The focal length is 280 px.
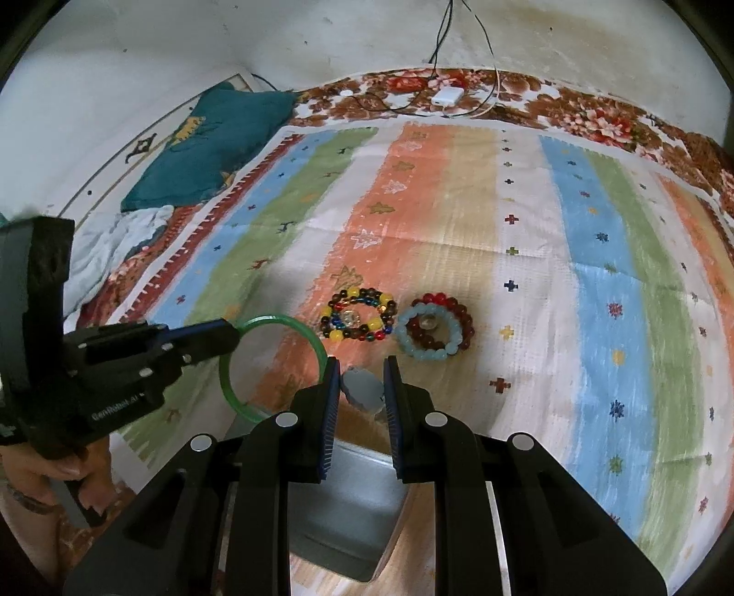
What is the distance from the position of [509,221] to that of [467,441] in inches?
14.04

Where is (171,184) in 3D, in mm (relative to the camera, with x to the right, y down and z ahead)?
(-530, -319, 588)

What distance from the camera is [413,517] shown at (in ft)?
0.56

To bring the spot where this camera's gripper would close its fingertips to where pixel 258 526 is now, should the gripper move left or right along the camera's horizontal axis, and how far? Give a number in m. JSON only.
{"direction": "left", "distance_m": 0.022}

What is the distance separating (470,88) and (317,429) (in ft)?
3.13

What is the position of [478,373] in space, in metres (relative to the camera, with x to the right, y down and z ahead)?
(0.103, 0.067, 0.240)

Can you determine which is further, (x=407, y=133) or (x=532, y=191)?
(x=407, y=133)

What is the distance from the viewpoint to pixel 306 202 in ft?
1.51

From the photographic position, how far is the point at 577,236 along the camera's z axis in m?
0.30

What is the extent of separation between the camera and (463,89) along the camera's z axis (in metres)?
0.65

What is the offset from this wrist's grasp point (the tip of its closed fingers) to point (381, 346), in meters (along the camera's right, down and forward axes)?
(0.014, 0.009, 0.149)

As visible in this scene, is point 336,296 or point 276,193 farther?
point 276,193

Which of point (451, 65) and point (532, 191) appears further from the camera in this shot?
point (451, 65)

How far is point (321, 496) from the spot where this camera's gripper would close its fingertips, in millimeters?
153

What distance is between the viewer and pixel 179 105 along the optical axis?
677mm

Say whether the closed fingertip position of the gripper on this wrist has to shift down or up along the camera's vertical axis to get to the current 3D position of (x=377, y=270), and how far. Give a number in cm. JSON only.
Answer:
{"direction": "up", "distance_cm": 7.3}

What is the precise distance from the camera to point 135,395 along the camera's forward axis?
0.09 m

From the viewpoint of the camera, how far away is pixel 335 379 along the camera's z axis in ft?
0.37

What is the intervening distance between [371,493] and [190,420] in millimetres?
217

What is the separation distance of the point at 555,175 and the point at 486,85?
49.5 centimetres

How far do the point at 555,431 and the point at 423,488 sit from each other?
0.407 feet

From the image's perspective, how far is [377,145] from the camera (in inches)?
21.17

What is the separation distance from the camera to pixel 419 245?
348mm

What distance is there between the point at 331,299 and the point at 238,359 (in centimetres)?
13.2

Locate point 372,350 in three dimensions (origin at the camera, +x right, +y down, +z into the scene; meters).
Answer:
(0.006, 0.050, 0.278)

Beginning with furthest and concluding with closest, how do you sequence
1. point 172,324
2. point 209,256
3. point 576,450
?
1. point 209,256
2. point 172,324
3. point 576,450

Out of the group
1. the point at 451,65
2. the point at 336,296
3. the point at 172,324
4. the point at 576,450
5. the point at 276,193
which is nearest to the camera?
the point at 576,450
